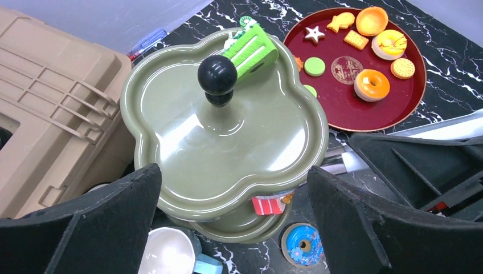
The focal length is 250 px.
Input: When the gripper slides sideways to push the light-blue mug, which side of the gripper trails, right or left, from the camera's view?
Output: right
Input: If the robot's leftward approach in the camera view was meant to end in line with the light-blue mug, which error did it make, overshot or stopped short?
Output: stopped short
